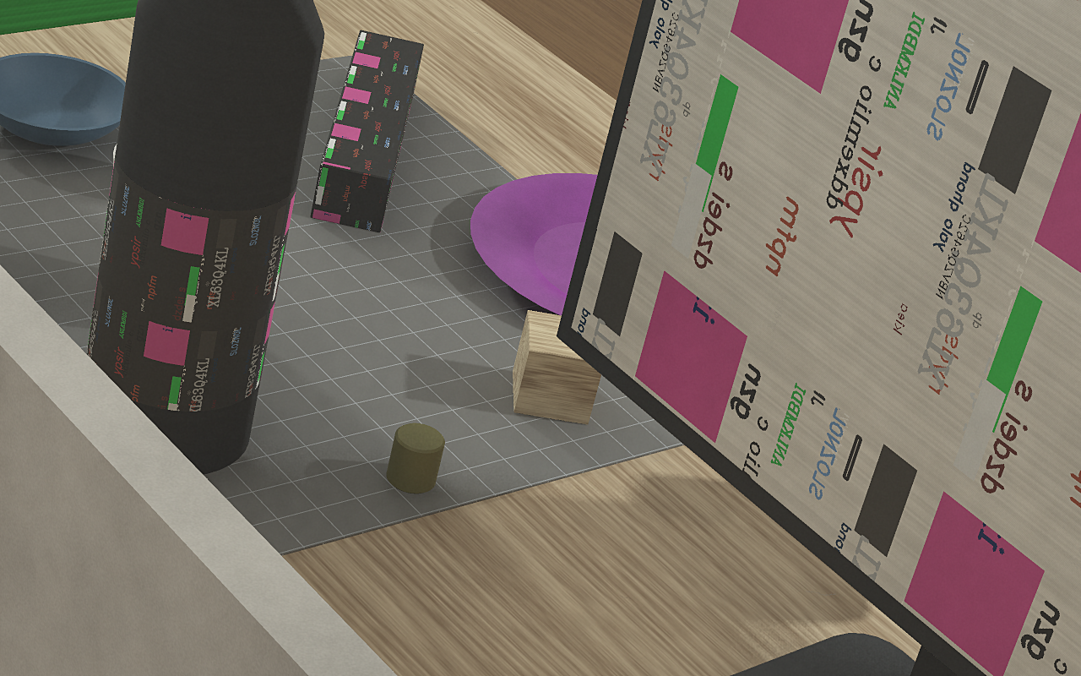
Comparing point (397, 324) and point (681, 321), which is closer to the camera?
point (681, 321)

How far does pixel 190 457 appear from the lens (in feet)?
4.22

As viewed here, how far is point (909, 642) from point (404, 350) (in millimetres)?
327

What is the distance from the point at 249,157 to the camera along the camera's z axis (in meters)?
1.20

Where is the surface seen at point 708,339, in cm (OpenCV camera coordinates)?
(7.9, 0.1, 121.4)

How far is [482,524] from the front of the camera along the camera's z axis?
1.31 m

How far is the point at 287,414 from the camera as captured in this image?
1356 millimetres

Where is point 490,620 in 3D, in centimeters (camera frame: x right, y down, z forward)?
(-2.4, 13.6, 124.7)

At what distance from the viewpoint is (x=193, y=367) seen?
1254 millimetres

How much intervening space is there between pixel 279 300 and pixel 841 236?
42.1 centimetres

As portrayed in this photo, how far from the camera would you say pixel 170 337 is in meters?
1.24

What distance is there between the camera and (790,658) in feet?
4.12

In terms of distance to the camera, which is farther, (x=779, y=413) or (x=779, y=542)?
(x=779, y=542)

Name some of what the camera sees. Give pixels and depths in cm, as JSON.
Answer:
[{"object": "cylinder", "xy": [415, 458], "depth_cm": 130.7}, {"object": "bowl", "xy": [58, 99], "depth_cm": 158.0}]

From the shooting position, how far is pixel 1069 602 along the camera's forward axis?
107.5 centimetres

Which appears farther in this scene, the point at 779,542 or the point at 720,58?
the point at 779,542

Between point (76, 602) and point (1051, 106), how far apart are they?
1.627 feet

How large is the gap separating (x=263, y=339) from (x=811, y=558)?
0.31 metres
